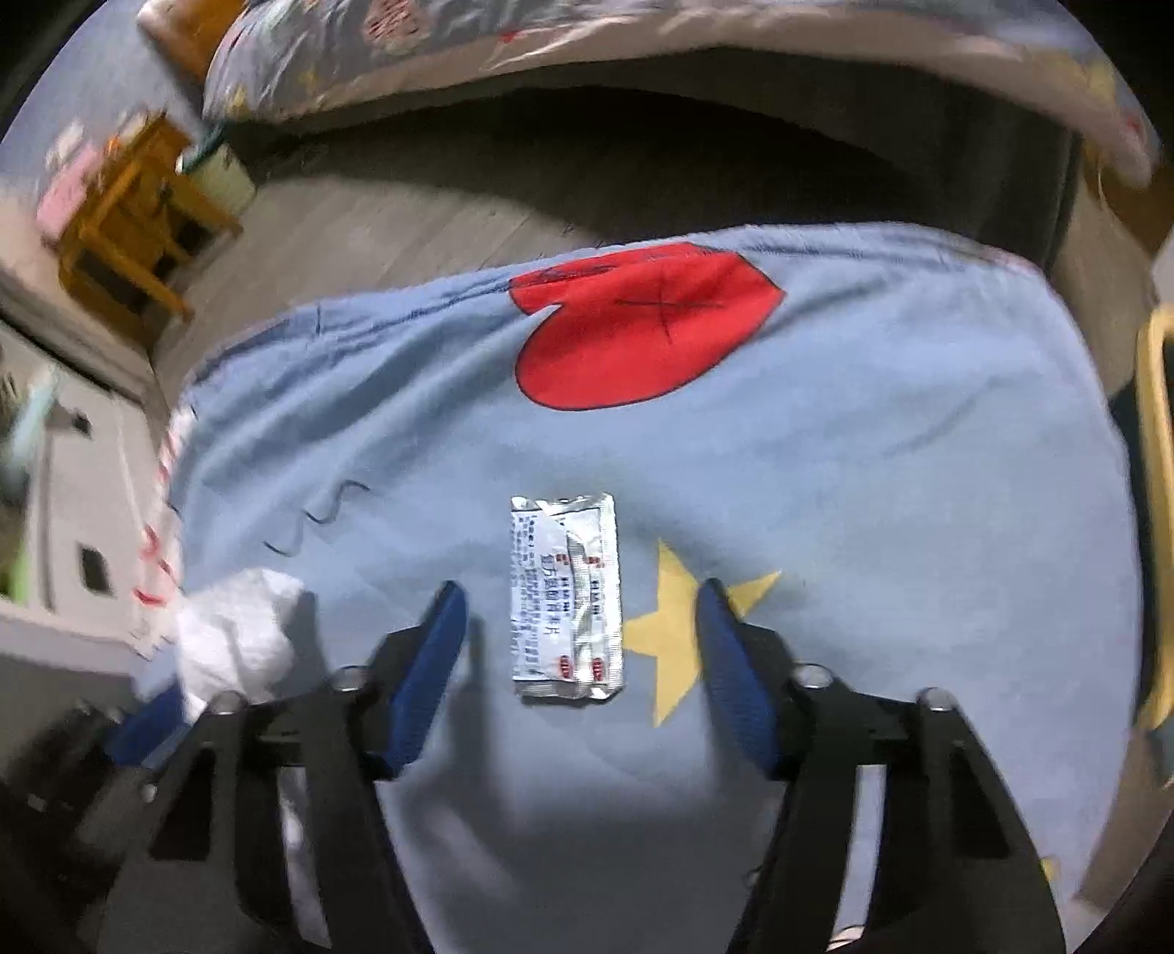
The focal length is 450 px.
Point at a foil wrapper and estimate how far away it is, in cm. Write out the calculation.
Pixel: (564, 558)
Endpoints: (563, 499), (569, 699)
Span in the image = √((569 − 563)² + (699 − 499)²) = 200 px
Actual span ≈ 5.9 cm
Distance from the camera = focal length × actual span / span in the image = 450 × 5.9 / 200 = 13.3 cm
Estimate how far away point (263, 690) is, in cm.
10.9
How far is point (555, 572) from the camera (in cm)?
12.7
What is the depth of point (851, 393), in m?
0.125
